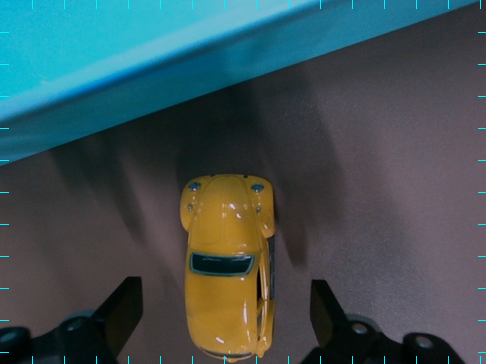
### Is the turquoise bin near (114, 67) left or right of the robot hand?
left

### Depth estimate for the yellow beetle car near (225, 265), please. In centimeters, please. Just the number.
13.9

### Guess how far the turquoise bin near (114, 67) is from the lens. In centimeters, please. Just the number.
7.9

